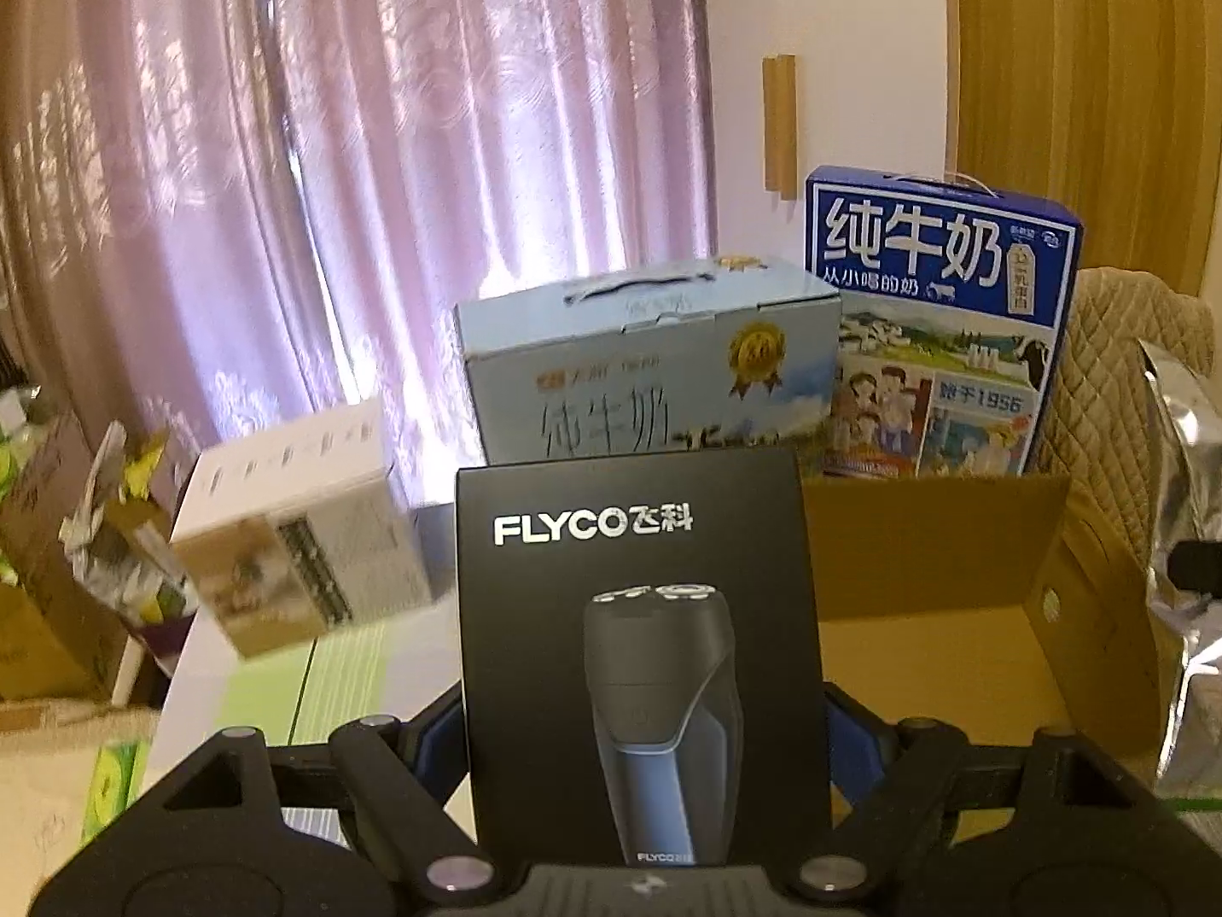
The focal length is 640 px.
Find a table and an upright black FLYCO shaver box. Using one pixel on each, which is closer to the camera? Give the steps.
Table: pixel (325, 678), depth ≈ 43.8 cm
Upright black FLYCO shaver box: pixel (637, 652), depth ≈ 12.1 cm
Depths: 12.1 < 43.8
Answer: upright black FLYCO shaver box
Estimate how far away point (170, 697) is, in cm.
41.7
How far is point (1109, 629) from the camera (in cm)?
32.3
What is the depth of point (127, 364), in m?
1.10
